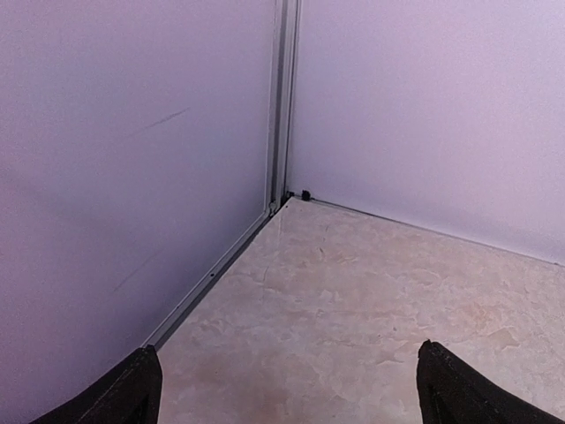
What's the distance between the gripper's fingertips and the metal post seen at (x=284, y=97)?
17 inches

